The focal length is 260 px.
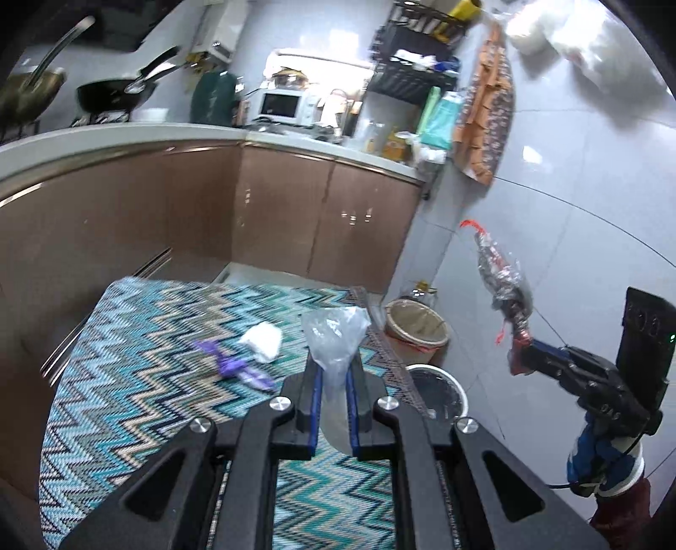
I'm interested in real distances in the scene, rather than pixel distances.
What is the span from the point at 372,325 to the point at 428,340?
42.8 centimetres

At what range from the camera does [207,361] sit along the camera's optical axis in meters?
0.357

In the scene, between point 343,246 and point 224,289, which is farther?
point 343,246

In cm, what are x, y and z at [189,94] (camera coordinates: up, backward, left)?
(119.1, -110.3, 90.8)

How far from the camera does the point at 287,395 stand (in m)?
0.087

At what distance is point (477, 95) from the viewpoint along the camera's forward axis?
0.697 meters

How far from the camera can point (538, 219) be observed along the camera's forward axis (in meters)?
0.560

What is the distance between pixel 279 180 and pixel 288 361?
0.997m

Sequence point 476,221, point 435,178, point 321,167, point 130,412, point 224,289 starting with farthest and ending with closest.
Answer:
point 321,167 > point 435,178 > point 476,221 > point 224,289 > point 130,412

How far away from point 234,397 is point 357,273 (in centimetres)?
114.3

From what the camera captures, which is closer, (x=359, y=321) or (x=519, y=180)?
(x=359, y=321)

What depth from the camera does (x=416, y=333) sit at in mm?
1105

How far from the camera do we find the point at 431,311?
3.468 feet

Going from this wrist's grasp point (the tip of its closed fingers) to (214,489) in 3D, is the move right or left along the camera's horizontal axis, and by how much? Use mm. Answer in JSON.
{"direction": "left", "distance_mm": 35}

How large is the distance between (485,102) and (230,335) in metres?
1.157

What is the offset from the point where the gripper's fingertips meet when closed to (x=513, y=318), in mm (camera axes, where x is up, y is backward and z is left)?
(7, -46, -148)

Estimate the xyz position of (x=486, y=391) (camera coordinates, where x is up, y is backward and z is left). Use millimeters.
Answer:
(-328, -648, -468)

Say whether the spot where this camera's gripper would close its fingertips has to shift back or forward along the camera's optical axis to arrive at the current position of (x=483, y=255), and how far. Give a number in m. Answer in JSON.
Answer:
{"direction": "forward", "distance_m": 0.079}

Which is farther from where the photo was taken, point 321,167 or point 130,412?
point 321,167

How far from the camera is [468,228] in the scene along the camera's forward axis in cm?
95.8

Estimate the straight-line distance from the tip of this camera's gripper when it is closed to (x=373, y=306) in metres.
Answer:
1.378

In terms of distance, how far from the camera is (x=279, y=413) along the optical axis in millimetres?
74

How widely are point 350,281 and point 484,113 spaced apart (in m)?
1.087

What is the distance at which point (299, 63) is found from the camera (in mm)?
1310

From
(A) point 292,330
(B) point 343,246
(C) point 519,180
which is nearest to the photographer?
(A) point 292,330

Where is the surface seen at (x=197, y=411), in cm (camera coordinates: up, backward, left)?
(-16.7, -28.1, 18.2)

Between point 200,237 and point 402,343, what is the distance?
2.845 ft
